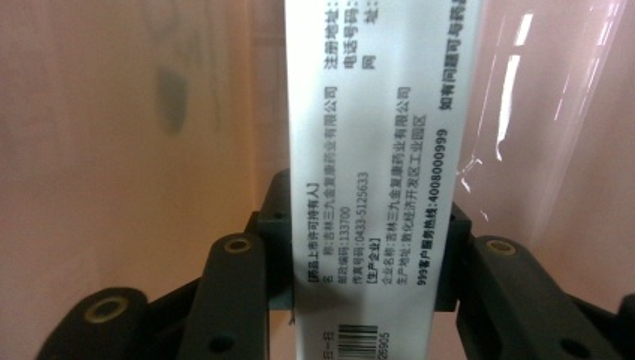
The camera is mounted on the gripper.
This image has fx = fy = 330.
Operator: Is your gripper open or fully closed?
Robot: It isn't fully closed, as its two fingers are apart on either side of the item in the middle.
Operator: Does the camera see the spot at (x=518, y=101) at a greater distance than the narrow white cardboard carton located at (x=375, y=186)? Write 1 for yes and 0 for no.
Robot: 1
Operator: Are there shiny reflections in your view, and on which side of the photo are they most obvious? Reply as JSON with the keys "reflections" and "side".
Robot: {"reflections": true, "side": "right"}
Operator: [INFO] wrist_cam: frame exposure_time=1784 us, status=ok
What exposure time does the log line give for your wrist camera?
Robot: The log line gives an exposure time of 1784 us.
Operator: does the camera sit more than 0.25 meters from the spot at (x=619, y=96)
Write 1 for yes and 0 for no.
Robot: 0
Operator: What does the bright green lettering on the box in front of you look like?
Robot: The lettering on the box is dark grey or black, not bright green.
